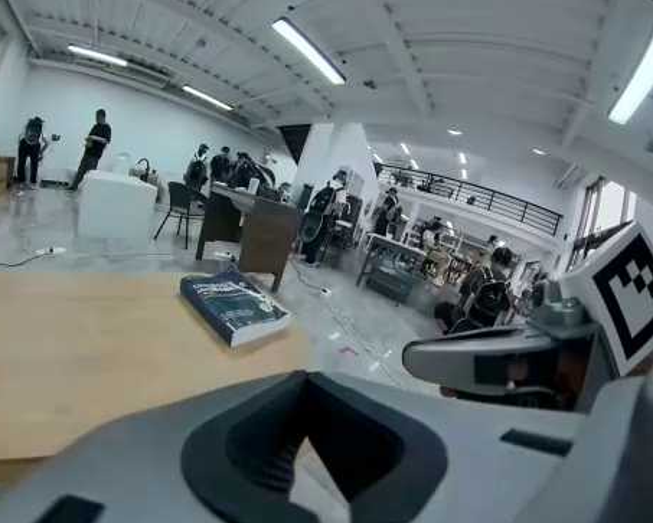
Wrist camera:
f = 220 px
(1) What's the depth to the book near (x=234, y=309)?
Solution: 0.47 m
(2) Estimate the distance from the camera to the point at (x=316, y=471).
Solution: 0.57 m
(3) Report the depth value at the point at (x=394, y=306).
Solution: 2.83 m
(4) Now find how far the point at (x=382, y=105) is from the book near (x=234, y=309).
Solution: 4.07 m
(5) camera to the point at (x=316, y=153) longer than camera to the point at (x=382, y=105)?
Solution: yes
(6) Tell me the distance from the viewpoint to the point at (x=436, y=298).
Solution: 2.97 m
